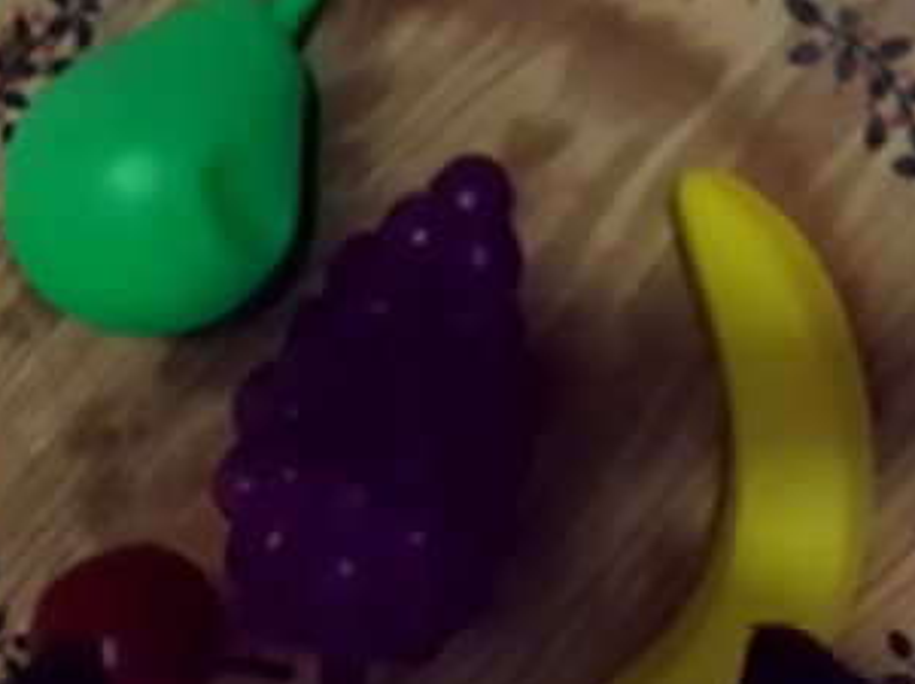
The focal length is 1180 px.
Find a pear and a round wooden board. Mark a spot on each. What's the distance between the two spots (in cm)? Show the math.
Pear: at (156, 159), depth ≈ 23.8 cm
Round wooden board: at (618, 19), depth ≈ 26.1 cm
Offset across the image ≈ 11.0 cm
Depth offset = 26.1 - 23.8 = 2.3 cm
Straight-line distance = √(offset across the image² + depth offset²) = √(11.0² + 2.3²) = 11.2 cm
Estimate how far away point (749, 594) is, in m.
0.253
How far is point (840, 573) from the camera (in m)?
0.245
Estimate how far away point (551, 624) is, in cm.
30.1
